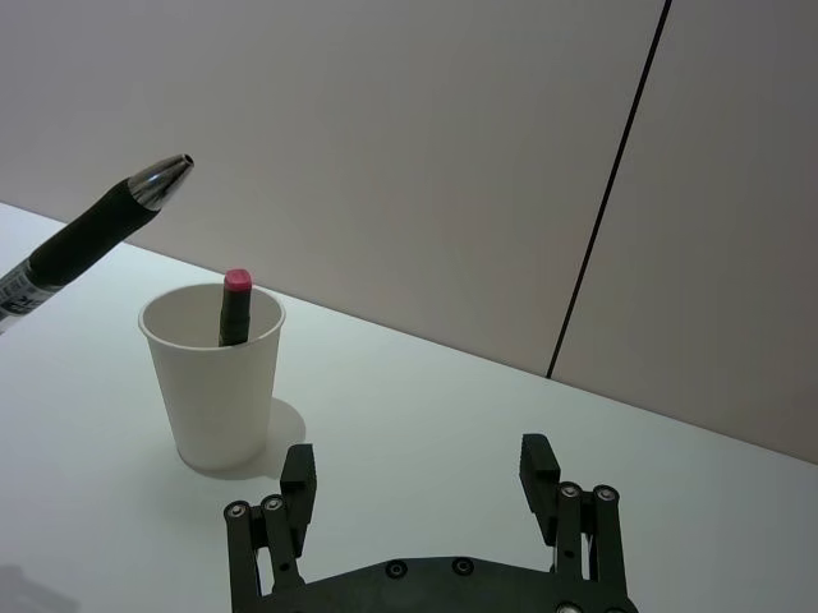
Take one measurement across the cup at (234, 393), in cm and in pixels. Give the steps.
Actual span: about 12.6 cm
Endpoints: (201, 285), (254, 455)
Apparent span = sqrt((254 - 201)^2 + (455 - 285)^2) = 178 px
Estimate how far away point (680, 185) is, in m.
0.38
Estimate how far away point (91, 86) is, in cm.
56.2
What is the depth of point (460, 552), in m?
0.33
